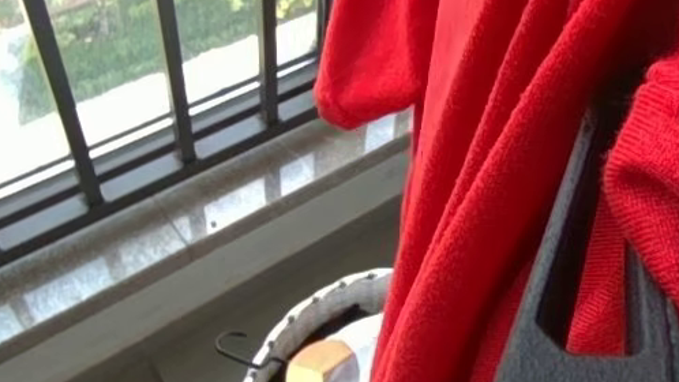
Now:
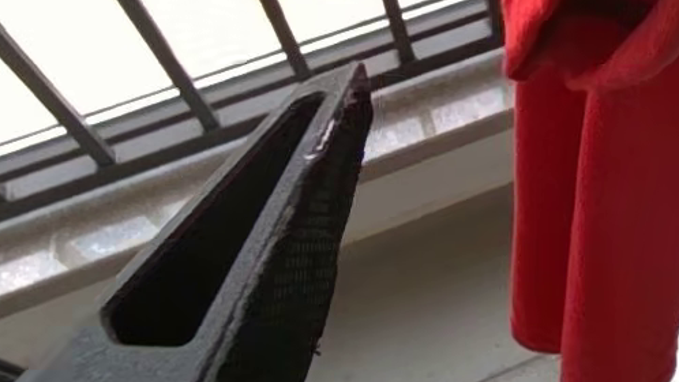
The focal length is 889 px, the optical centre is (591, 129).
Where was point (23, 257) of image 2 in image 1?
out of view
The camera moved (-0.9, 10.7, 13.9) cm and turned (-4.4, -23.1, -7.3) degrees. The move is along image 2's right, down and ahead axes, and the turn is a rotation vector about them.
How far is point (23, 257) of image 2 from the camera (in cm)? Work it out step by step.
In image 1: out of view, so can't triangulate
Estimated depth ≈ 106.5 cm
